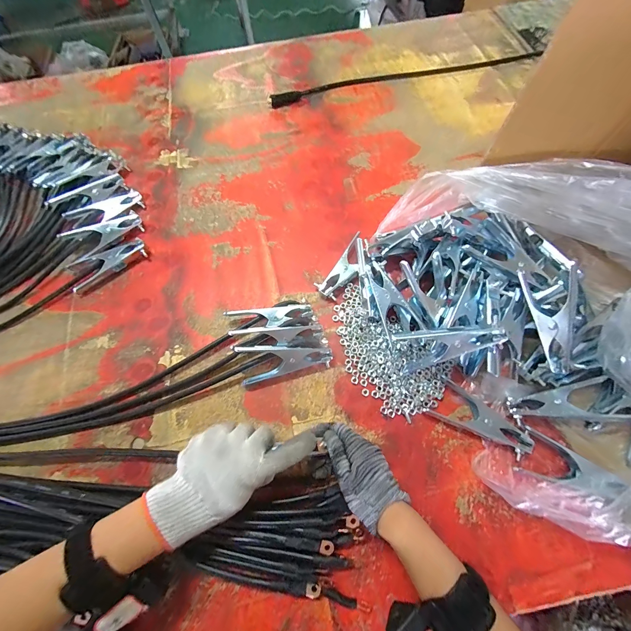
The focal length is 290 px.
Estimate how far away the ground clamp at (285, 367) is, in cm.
43.0
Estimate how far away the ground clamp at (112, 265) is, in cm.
52.3
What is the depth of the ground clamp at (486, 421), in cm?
38.7
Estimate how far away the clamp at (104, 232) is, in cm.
53.9
